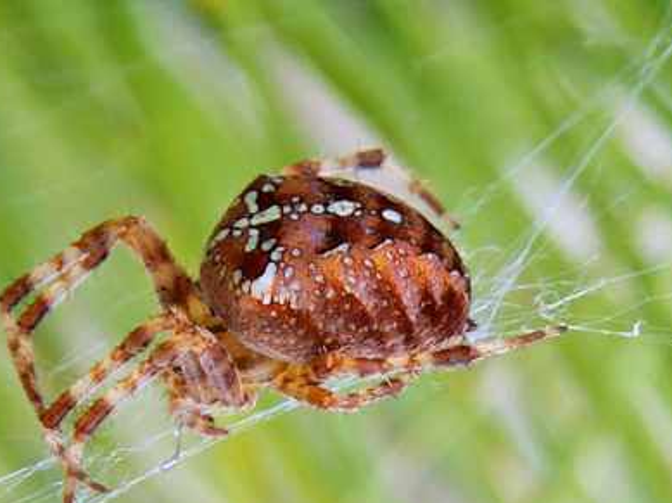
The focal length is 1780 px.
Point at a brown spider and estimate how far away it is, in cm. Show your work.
Pixel: (268, 305)
Endpoints: (19, 367), (455, 258)
Apparent span = sqrt((455 - 19)^2 + (367 - 258)^2) = 449 px
Actual span: about 1.7 cm
Distance = focal length * actual span / apparent span = 1780 * 1.7 / 449 = 6.7 cm
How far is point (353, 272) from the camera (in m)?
0.065
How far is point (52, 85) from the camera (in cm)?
6.8
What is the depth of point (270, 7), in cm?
7.0
